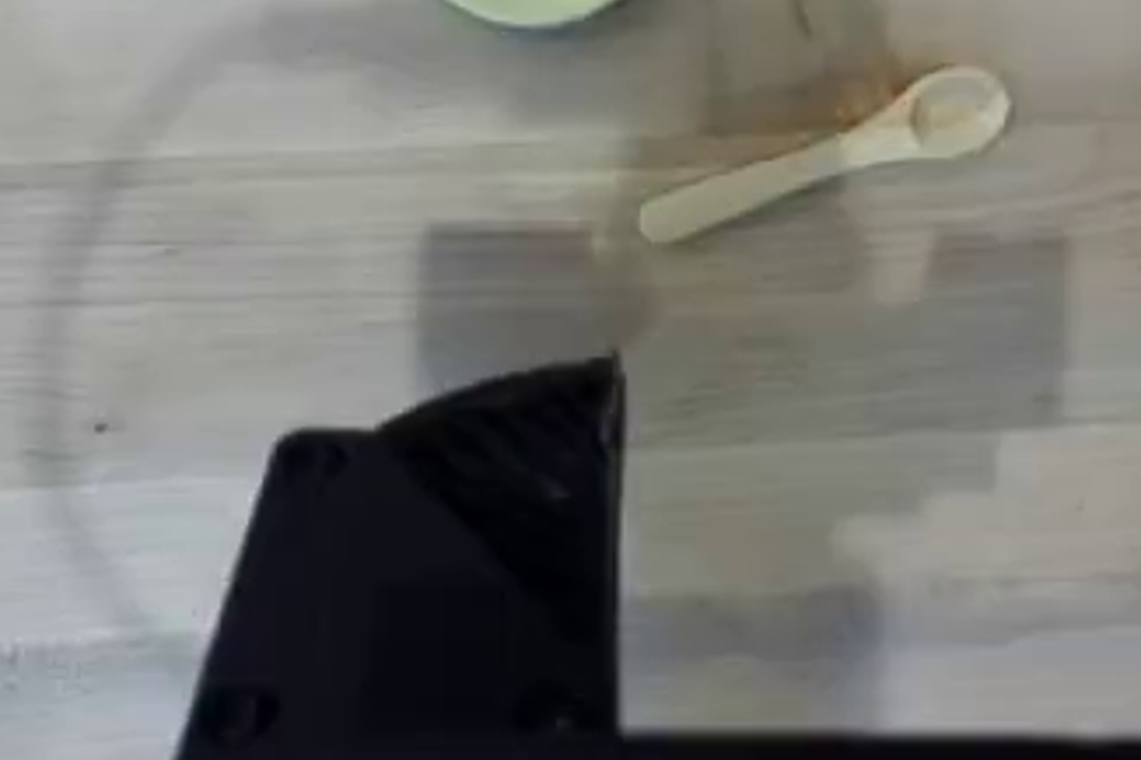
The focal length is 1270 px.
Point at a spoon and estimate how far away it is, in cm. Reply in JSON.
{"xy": [939, 124], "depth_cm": 36.8}
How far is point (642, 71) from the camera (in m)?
0.365
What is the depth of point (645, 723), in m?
0.387
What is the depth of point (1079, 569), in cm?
39.1
